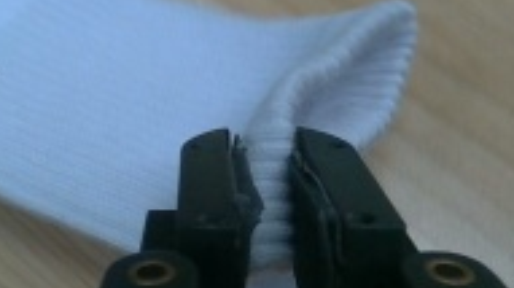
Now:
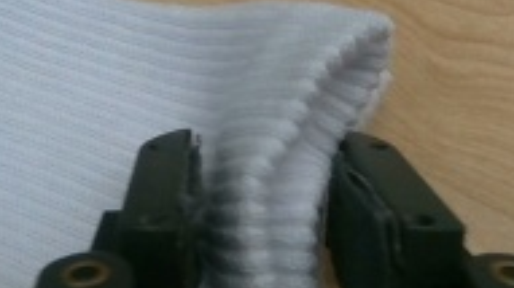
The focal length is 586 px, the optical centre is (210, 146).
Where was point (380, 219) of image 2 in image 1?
on the gripper
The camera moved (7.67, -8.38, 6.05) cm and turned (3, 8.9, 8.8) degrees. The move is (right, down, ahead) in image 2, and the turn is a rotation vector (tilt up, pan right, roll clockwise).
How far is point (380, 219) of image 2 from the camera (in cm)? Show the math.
Match in image 1: it moves with the camera, so can't triangulate
Depth by eye ~ 7.5 cm
